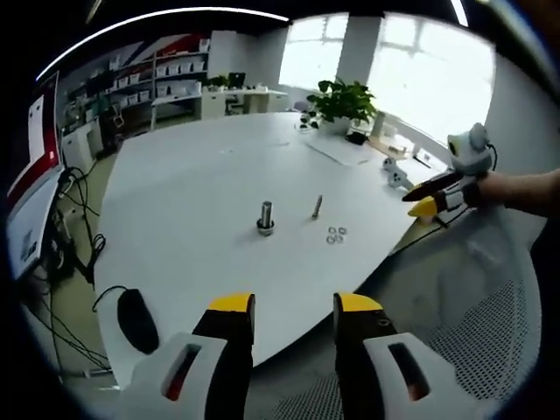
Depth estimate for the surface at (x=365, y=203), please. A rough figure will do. ~51 cm
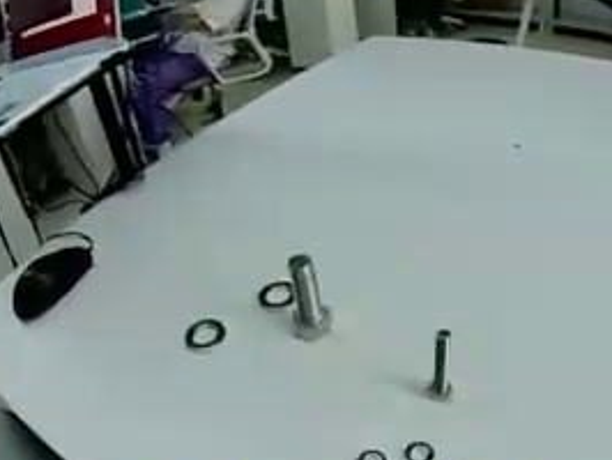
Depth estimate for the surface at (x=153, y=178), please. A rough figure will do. ~68 cm
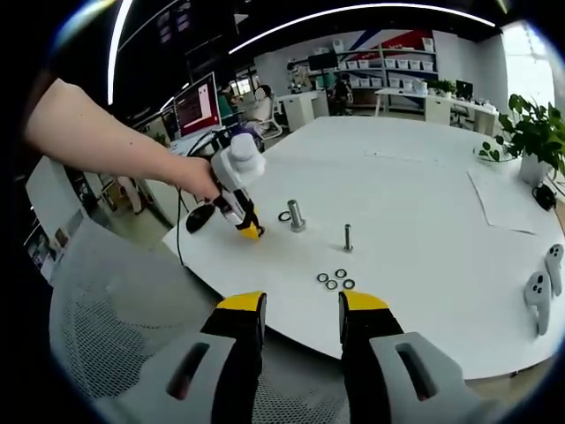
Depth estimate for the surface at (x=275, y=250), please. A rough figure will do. ~36 cm
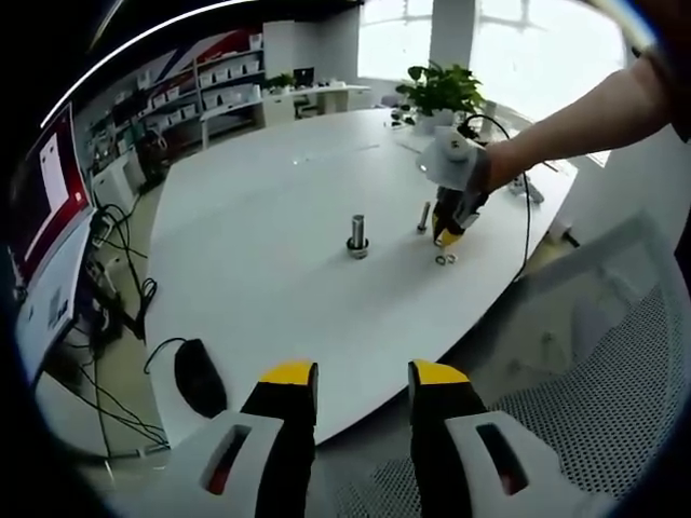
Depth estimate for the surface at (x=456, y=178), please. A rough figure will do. ~25 cm
